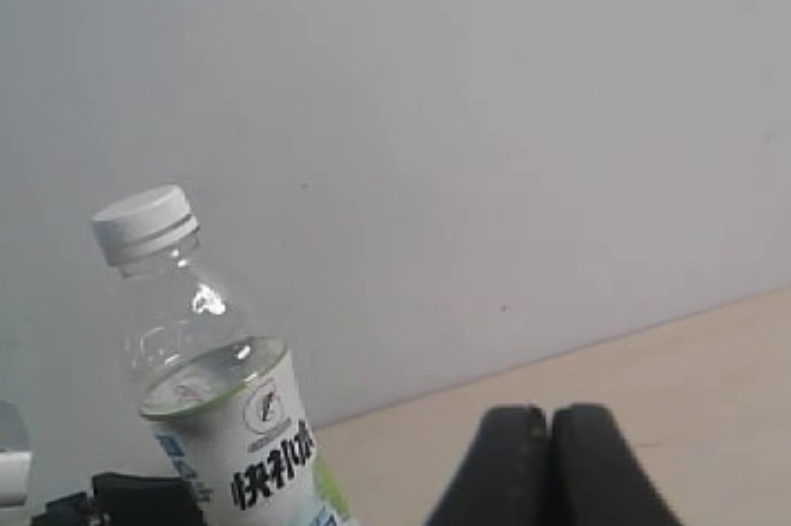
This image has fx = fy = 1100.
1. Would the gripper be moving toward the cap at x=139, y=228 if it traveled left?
yes
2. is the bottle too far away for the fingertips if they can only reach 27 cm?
yes
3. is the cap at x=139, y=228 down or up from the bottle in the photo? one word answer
up
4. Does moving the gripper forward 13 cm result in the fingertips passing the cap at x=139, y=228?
no
